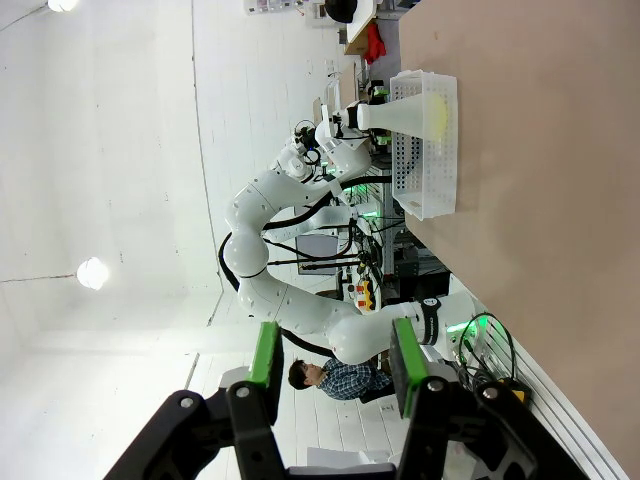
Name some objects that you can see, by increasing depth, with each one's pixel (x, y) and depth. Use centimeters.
- white plastic basket: [445, 145], 64.1 cm
- red cloth: [376, 46], 368.4 cm

